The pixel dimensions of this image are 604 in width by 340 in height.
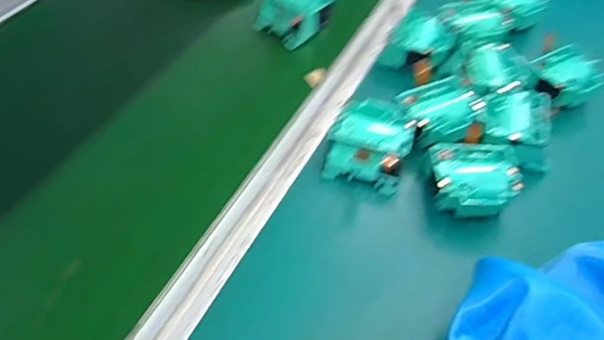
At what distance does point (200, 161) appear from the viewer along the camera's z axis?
913 mm

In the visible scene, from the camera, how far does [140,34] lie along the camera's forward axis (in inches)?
32.17

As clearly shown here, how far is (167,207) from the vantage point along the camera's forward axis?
2.969 feet

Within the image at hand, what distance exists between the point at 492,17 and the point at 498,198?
0.281m

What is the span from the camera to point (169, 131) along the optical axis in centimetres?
89.1

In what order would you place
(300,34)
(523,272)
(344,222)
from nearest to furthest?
(523,272) < (344,222) < (300,34)

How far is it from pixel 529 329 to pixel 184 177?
73.9 centimetres

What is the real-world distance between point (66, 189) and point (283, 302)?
538 mm

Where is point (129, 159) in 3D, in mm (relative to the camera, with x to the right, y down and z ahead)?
(-306, -18, 879)

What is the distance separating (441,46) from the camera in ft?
1.855

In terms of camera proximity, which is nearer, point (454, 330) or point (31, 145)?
point (454, 330)

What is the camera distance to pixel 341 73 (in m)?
0.573

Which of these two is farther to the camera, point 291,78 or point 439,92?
point 291,78

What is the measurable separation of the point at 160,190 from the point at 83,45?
27.5cm

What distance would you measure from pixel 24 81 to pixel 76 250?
281 mm

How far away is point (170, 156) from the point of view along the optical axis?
89.9cm

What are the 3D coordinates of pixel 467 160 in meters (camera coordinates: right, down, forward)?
(0.155, -0.009, 0.451)

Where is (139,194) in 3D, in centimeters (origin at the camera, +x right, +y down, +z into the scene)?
(-29.2, 4.5, 88.8)

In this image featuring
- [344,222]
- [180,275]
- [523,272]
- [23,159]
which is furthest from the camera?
[23,159]

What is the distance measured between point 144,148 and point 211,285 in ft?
1.763

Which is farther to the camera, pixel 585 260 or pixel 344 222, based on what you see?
pixel 344 222

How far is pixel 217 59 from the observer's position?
0.851 metres

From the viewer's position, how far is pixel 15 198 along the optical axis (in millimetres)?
777
